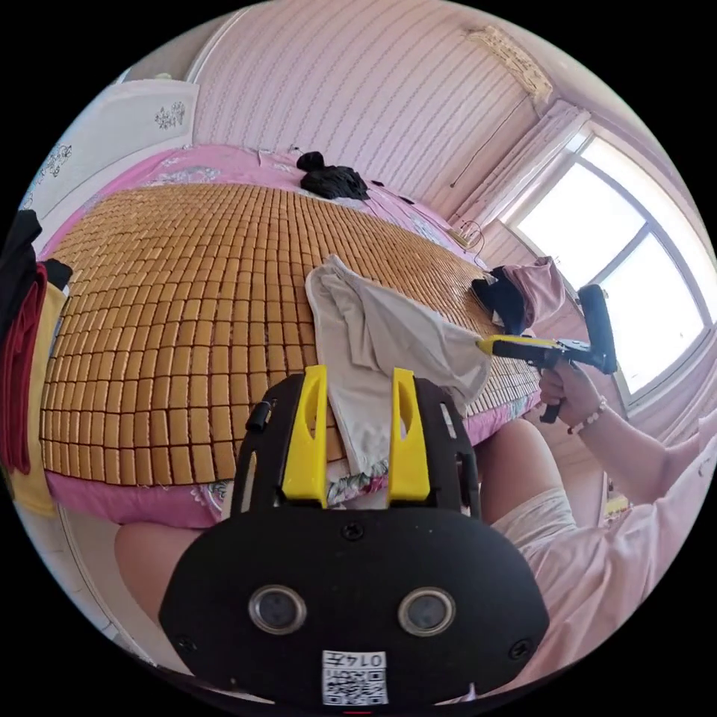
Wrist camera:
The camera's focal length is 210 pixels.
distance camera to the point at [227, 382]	20.2 centimetres
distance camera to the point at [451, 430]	8.1 centimetres
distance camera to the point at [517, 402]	49.0 centimetres
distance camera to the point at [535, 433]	36.5 centimetres
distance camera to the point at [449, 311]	53.2 centimetres
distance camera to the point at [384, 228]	65.9 centimetres
